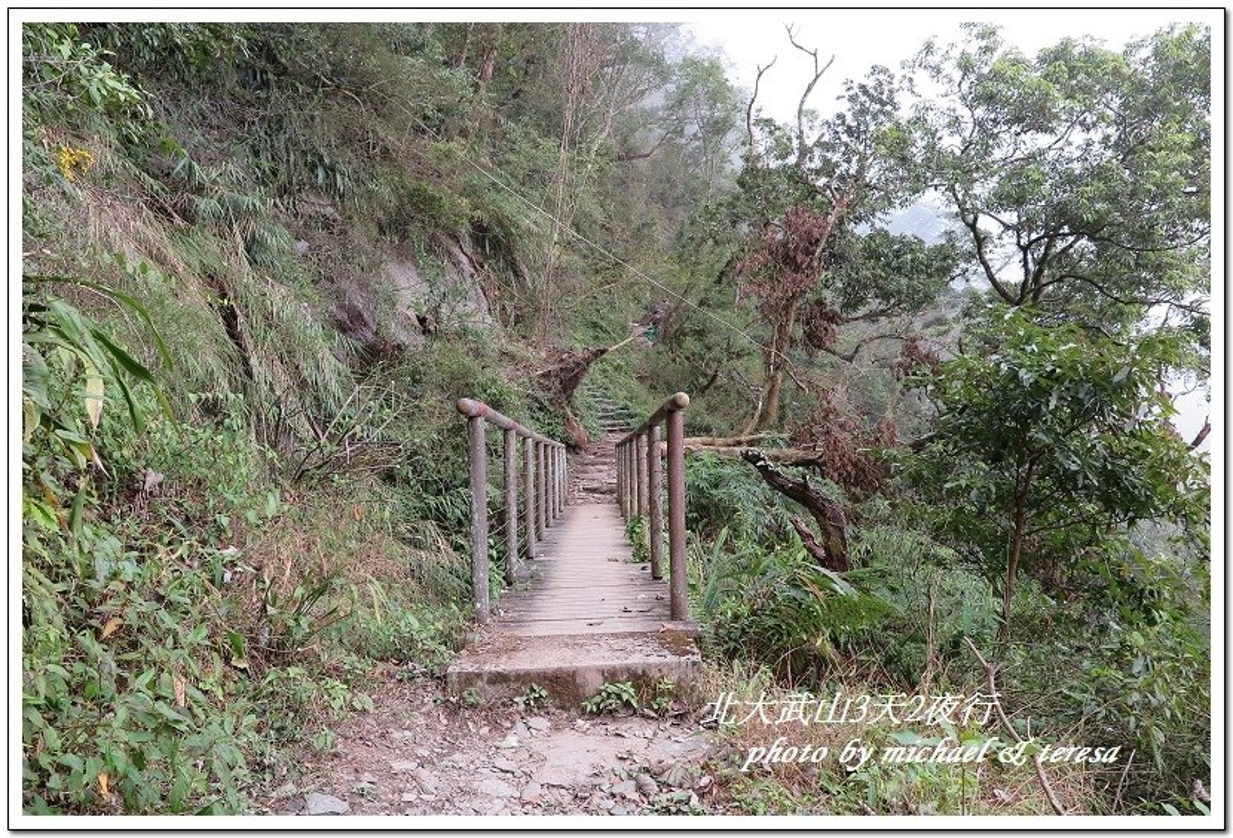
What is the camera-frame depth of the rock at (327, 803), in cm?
196.5
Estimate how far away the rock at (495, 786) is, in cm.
214.5
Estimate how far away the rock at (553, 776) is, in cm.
218.9
